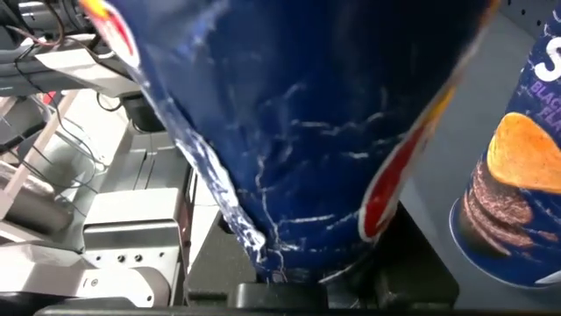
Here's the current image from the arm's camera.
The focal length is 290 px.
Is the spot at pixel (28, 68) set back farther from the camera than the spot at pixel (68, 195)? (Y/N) N.
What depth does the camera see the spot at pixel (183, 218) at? 0.414 m.
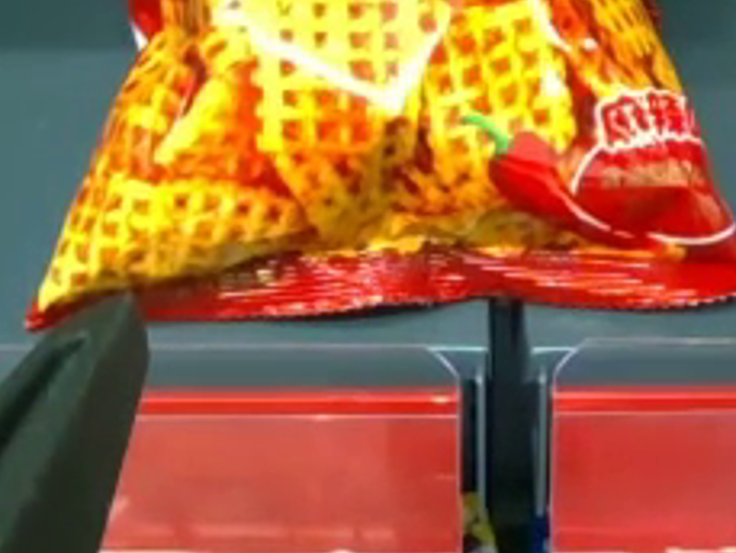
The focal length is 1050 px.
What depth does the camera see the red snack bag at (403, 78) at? 0.200 m.
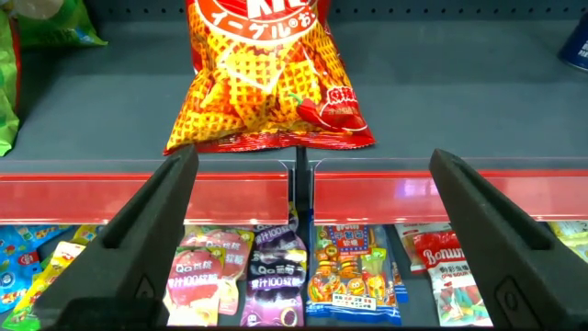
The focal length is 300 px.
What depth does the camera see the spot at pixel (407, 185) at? 0.215 m.
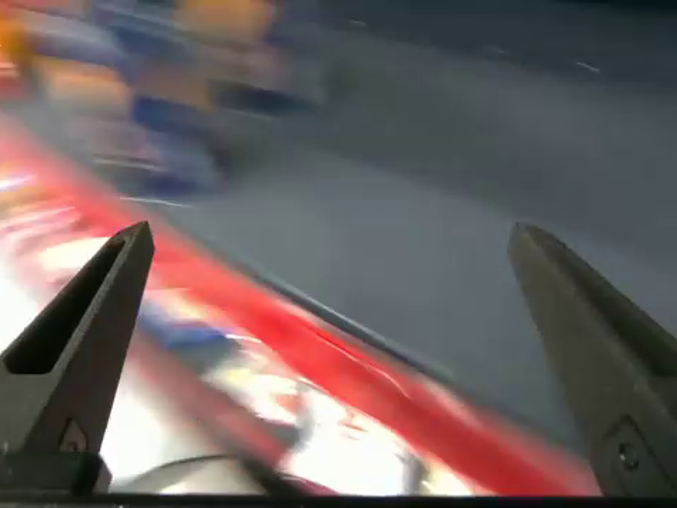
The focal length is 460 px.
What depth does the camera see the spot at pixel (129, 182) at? 0.348 m.
